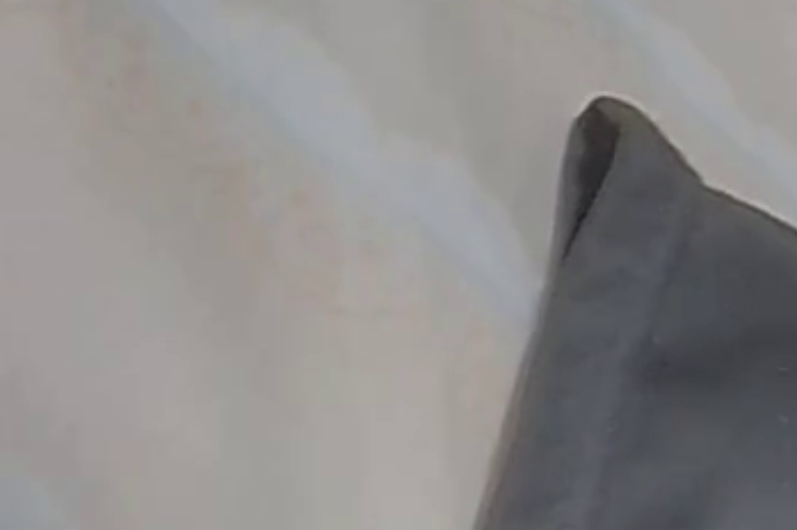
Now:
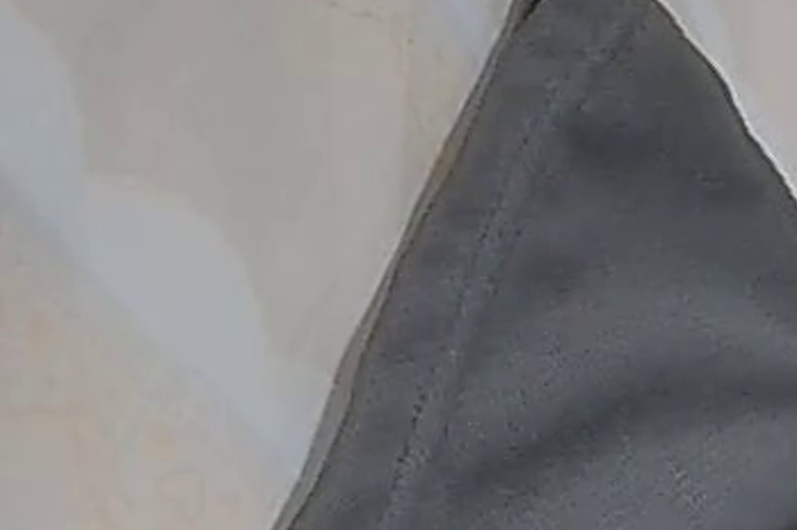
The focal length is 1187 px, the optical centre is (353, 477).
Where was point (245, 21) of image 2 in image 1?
[232, 375]
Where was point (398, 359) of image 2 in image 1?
out of view
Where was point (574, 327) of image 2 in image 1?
out of view
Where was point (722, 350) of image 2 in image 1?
out of view
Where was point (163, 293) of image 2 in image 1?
out of view
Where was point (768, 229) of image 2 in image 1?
out of view
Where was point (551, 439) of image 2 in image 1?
out of view
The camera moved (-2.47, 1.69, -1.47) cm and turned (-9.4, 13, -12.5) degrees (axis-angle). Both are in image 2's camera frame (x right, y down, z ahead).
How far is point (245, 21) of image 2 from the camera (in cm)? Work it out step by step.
Match in image 1: (232, 375)
Lens distortion: too large to triangulate
Estimated depth ≈ 13.9 cm
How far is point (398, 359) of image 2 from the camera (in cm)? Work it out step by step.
Match in image 1: out of view, so can't triangulate
Estimated depth ≈ 14.8 cm
